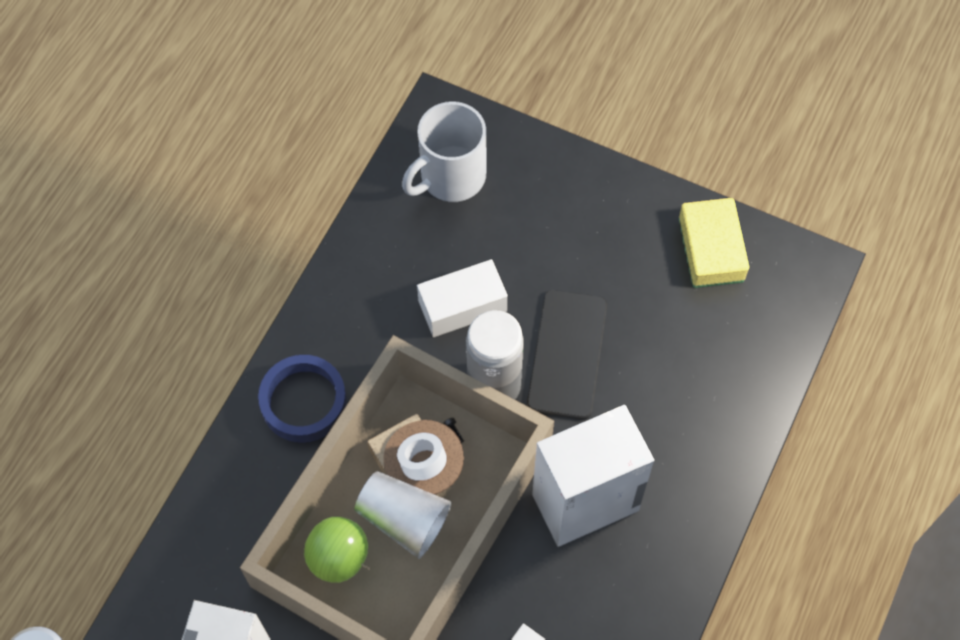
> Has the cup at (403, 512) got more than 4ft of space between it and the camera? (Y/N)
Y
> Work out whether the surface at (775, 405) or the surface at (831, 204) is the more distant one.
surface at (831, 204)
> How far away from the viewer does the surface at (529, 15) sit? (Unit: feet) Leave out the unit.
9.6
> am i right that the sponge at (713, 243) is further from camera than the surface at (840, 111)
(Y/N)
N
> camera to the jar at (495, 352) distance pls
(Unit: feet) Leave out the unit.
5.2
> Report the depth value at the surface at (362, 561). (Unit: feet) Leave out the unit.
5.2
